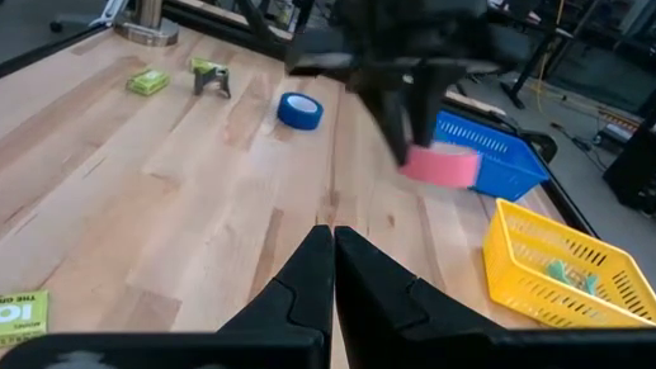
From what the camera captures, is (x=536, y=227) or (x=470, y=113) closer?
(x=536, y=227)

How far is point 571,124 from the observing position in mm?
4099

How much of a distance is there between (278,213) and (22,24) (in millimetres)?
2668

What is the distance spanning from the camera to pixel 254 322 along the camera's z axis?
6.0 cm

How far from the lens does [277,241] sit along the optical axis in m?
0.368

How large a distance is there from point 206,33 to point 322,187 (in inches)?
16.85

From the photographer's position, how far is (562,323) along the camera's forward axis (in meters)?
0.399

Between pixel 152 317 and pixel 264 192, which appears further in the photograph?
pixel 264 192

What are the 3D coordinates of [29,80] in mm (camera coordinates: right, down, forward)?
(-324, -113, 423)

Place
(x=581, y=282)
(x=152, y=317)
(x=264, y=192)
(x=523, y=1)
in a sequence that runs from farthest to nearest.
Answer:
1. (x=523, y=1)
2. (x=581, y=282)
3. (x=264, y=192)
4. (x=152, y=317)

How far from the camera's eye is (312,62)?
30.1cm

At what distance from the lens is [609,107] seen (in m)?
4.441

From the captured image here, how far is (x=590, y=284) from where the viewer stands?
17.47 inches

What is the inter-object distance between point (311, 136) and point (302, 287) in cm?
48.4

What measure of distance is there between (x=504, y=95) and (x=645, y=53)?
1421 mm

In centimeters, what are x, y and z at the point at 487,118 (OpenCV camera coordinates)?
(31.0, -12.9, 82.3)

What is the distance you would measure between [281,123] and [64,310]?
0.352m

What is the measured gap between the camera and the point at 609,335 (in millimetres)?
37

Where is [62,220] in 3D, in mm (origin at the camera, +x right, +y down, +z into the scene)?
(-203, 27, 302)

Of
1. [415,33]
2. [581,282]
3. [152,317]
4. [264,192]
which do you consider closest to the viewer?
[152,317]

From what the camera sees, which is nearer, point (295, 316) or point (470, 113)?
point (295, 316)

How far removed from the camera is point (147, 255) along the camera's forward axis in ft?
1.004

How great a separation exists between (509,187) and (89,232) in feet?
1.652
